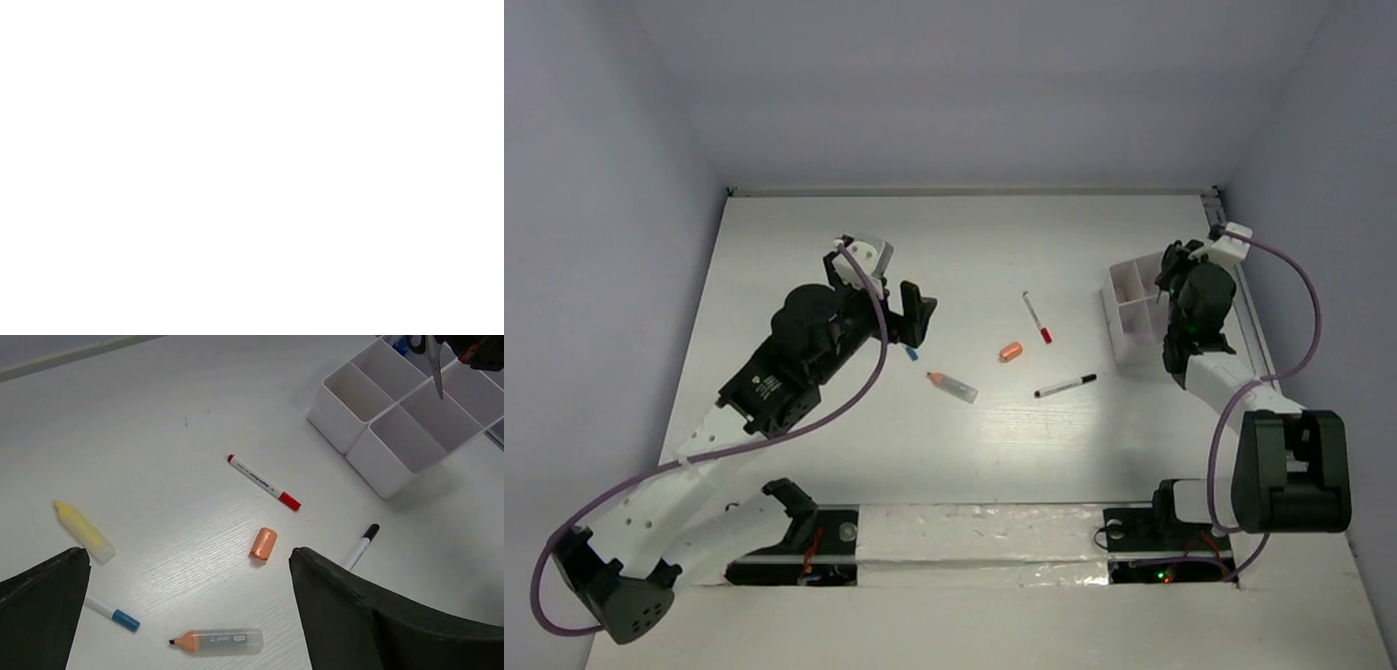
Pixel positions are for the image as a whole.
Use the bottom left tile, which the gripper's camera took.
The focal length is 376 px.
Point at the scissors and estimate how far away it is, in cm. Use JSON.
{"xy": [437, 366], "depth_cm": 46.1}
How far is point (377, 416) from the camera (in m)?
0.502
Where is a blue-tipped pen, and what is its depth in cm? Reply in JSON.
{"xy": [112, 613], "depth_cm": 40.7}
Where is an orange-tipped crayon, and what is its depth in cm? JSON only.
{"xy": [215, 641], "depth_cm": 40.3}
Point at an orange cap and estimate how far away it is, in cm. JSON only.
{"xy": [263, 543], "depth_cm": 46.4}
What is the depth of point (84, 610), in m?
0.411
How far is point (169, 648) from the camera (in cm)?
40.3
